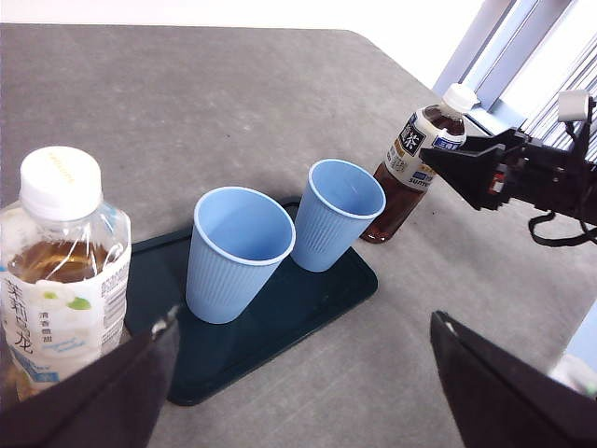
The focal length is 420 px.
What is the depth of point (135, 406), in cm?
9.7
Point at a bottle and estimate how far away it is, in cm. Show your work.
Position in the image: (436, 125)
Edges: (391, 145), (433, 177)
Apparent size = √((433 − 391)² + (177 − 145)²) = 53 px
Actual size ≈ 5.9 cm
Depth = focal length × actual size ÷ apparent size = 420 × 5.9 ÷ 53 = 46.8 cm
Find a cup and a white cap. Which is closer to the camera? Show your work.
Cup: pixel (243, 231), depth ≈ 38.6 cm
White cap: pixel (61, 176), depth ≈ 17.6 cm
Compare the depths: 17.6 < 38.6
Closer to the camera: white cap
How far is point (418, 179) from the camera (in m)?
0.48
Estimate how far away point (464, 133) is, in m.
0.45
